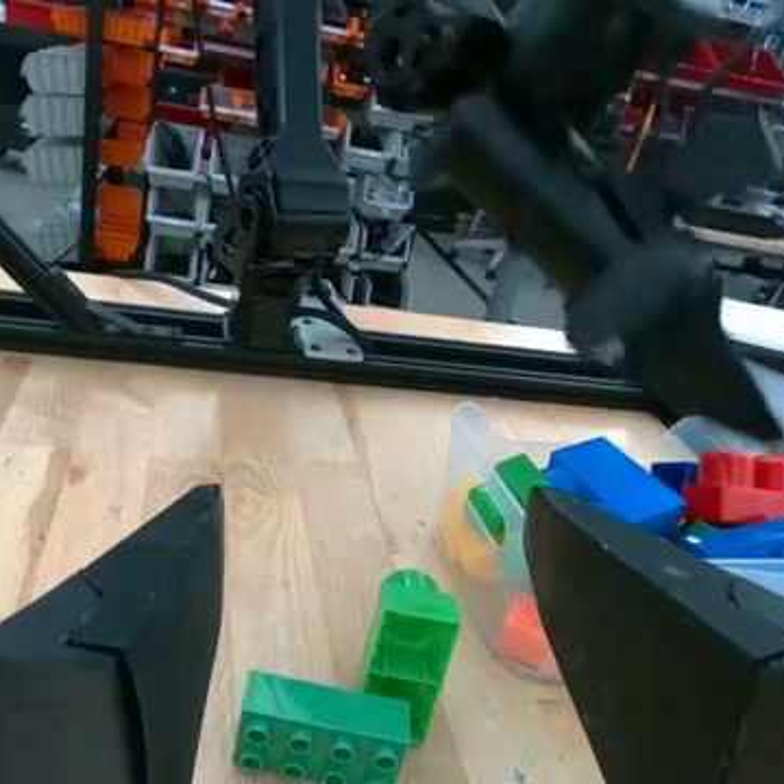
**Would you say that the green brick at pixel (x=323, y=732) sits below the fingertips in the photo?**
Yes

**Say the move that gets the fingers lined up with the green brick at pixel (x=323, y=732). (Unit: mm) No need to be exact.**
Left by 8 mm / down by 153 mm

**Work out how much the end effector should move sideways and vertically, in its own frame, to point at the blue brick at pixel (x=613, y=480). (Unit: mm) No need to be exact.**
Right by 130 mm / down by 99 mm

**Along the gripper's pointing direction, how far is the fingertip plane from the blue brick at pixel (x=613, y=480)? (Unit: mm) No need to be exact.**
203 mm

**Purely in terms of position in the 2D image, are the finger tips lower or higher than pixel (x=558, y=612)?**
Higher

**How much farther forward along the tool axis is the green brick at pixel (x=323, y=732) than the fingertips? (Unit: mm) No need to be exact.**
105 mm

